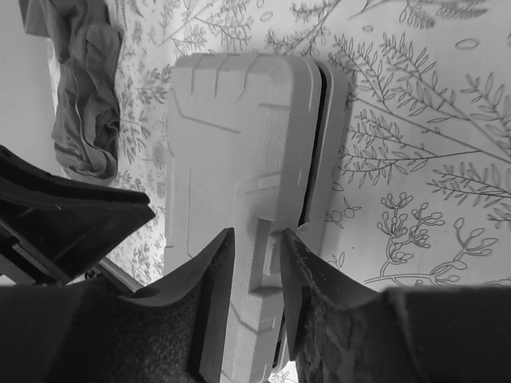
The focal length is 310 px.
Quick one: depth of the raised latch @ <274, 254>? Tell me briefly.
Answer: Around 0.165 m.
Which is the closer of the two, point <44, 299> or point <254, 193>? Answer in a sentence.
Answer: Point <44, 299> sits closer.
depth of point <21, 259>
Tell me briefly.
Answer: About 0.220 m.
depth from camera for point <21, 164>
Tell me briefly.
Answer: 0.238 m, roughly.
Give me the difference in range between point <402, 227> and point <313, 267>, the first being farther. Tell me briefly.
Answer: Approximately 0.064 m.
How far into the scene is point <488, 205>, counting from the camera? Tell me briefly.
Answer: Roughly 0.130 m.
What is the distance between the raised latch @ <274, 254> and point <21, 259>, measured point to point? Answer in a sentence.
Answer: They're about 0.185 m apart.
